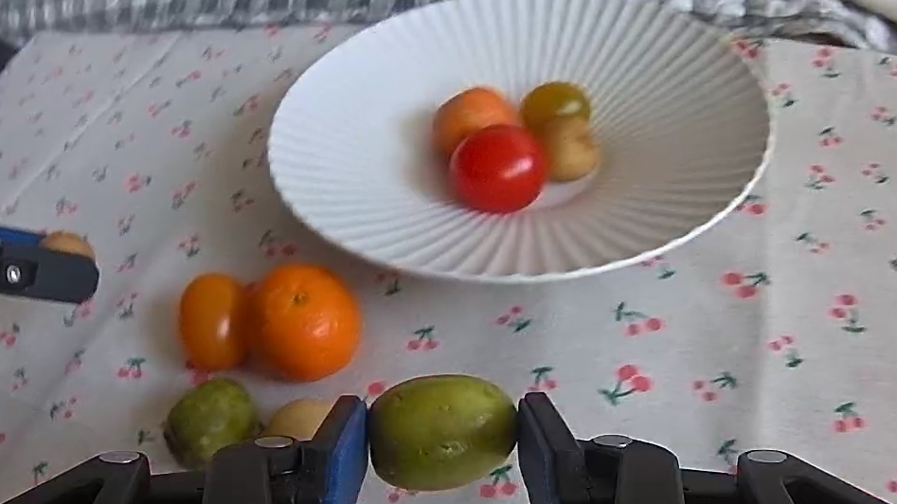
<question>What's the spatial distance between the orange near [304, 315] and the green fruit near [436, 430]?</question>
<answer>0.115 m</answer>
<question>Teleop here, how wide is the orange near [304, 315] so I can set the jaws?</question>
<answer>0.039 m</answer>
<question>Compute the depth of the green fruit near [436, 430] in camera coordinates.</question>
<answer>0.131 m</answer>
